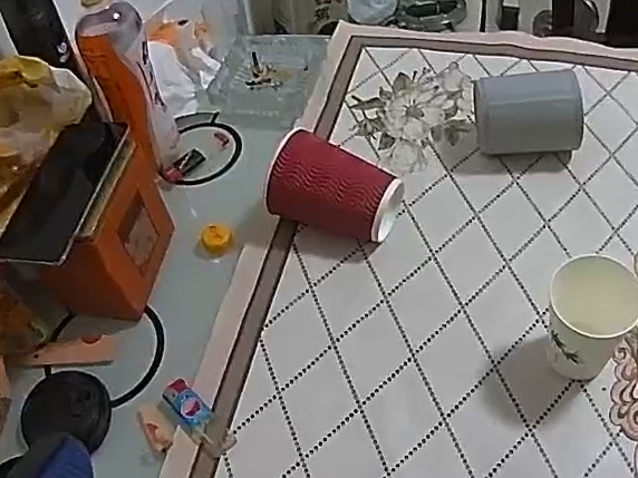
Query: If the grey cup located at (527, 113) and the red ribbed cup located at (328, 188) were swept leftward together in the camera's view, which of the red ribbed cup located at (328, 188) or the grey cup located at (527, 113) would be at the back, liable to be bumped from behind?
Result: The grey cup
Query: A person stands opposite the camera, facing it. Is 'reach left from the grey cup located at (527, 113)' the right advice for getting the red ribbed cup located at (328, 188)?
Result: No
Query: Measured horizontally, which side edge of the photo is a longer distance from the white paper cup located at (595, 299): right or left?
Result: Left
